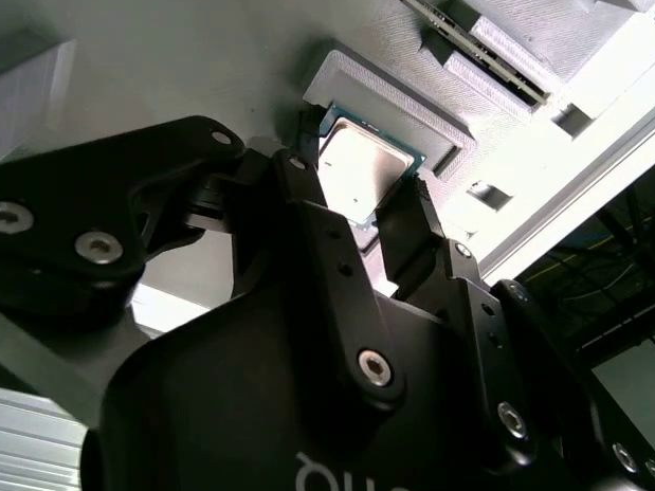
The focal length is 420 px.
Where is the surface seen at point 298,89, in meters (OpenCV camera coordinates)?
(-0.009, -0.052, 0.139)

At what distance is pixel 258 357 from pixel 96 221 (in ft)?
0.116

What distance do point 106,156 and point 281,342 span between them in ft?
0.170

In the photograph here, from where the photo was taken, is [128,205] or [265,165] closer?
[128,205]

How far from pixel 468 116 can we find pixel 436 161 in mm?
20

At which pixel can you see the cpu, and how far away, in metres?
[353, 164], 0.143 metres

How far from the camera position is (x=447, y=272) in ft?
0.380

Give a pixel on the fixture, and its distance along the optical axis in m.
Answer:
[402,102], 0.133 m

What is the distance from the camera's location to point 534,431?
7.7 centimetres

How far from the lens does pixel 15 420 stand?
28.2cm

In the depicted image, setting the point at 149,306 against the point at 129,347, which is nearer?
the point at 129,347

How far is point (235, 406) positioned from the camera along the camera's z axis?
0.061 m

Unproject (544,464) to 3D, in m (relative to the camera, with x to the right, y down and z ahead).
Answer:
(0.041, 0.041, 0.078)

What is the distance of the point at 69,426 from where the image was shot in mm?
289

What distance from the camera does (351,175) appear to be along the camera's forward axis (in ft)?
0.477

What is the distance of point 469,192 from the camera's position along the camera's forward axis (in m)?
0.174

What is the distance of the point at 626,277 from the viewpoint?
1380 mm

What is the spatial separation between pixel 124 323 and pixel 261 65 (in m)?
0.096
